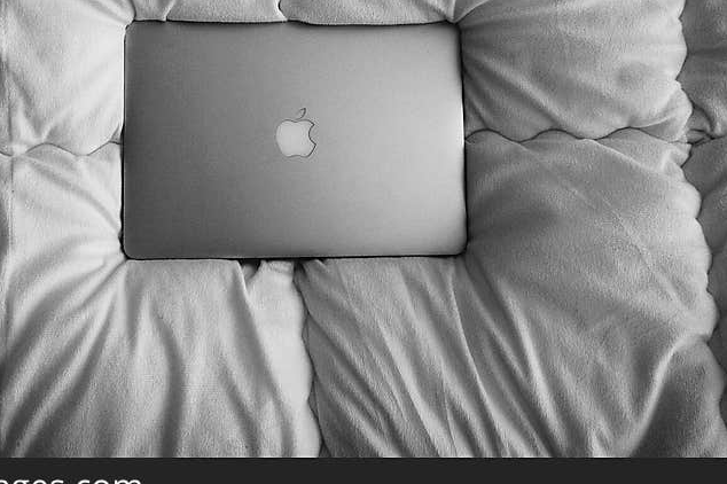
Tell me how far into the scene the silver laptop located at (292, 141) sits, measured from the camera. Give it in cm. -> ~92.6 cm
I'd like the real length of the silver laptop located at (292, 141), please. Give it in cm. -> ~32.3 cm
